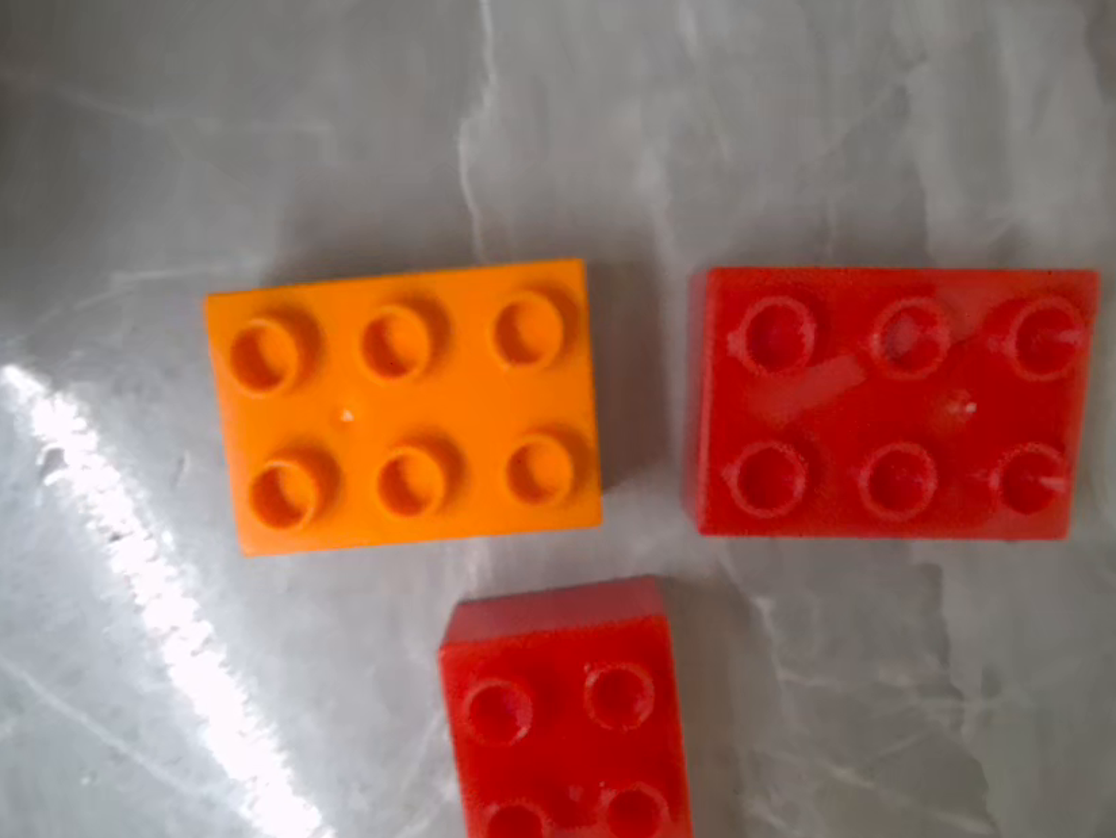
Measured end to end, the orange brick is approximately 47 mm.
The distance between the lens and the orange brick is 115 mm.
